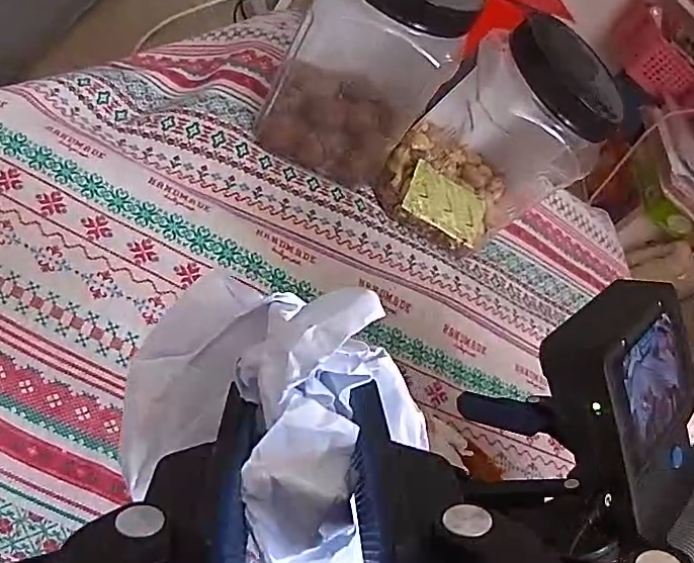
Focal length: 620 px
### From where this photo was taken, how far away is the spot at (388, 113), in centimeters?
38.7

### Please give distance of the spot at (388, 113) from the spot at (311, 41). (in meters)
0.070

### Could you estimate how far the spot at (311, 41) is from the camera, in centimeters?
34.9

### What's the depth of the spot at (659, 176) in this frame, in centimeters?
96.3

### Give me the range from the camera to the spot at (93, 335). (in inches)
11.3

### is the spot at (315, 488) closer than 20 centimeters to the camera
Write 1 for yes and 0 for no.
1

